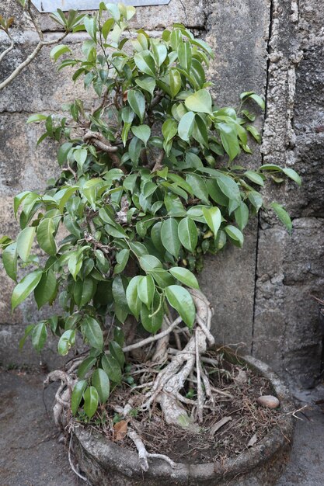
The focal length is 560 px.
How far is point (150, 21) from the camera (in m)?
1.179
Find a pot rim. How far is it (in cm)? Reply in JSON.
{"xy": [200, 470], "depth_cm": 92.5}
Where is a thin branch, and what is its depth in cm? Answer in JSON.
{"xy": [153, 338], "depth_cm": 112.4}
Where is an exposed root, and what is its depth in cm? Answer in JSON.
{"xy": [145, 453], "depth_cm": 94.3}
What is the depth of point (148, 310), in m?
0.893
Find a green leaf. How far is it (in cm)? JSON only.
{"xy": [134, 296], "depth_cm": 86.7}
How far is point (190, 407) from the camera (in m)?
1.111
